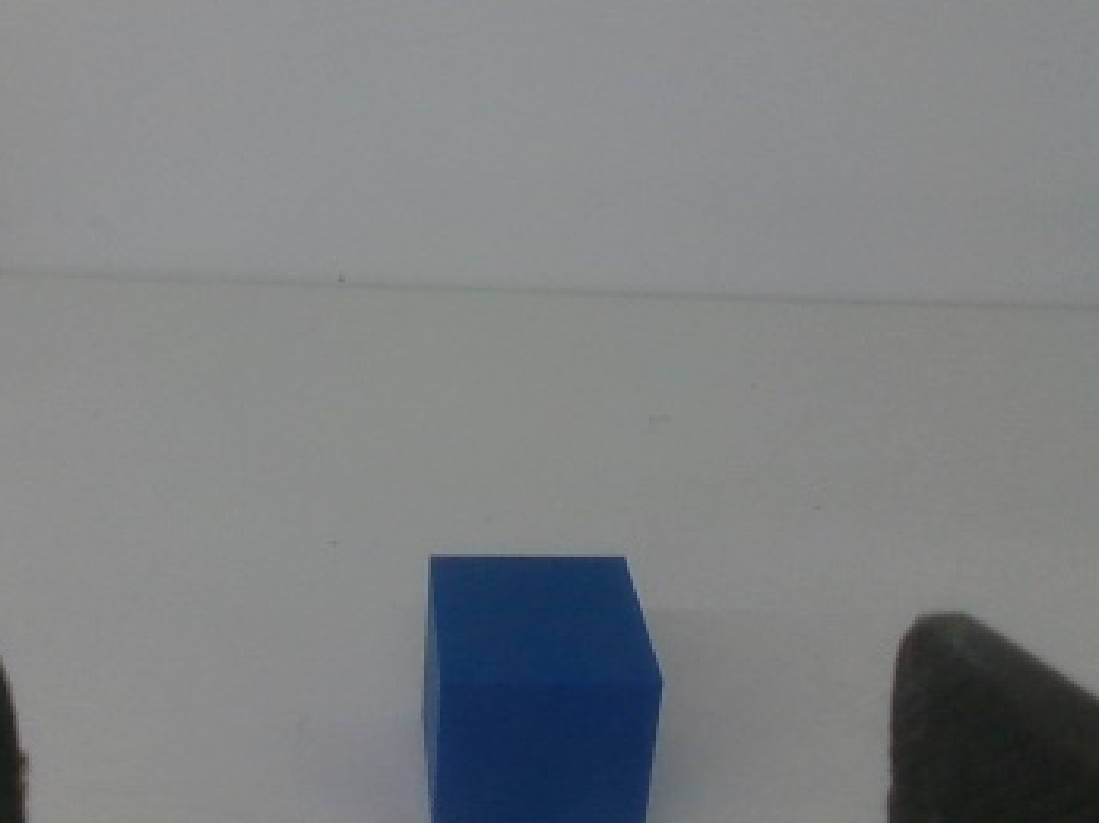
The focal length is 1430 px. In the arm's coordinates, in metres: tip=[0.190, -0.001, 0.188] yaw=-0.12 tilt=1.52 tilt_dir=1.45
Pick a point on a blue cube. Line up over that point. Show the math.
Blue cube: at (543, 697)
Going straight down, the gripper lands: below the picture
Error right in the picture ≈ 0.027 m
Error up in the picture ≈ 0.162 m
Picture right, in the arm's axes = (cos(yaw), sin(yaw)) = (cos(-0.12), sin(-0.12)) = (0.993, -0.120)
Picture up, in the arm's axes = (-sin(yaw), cos(yaw)) = (0.120, 0.993)
Move = error right × picture right + error up × picture up = 0.027 × (0.993, -0.120) + 0.162 × (0.120, 0.993) = (0.046, 0.158) m
New position = tip + move = (0.190, -0.001) + (0.046, 0.158) = (0.236, 0.157) m
Length of the move = √(0.046² + 0.158²) = 0.165 m
Lined up to begin with (within 0.02 m)? 0.165 ≥ 0.02, so no
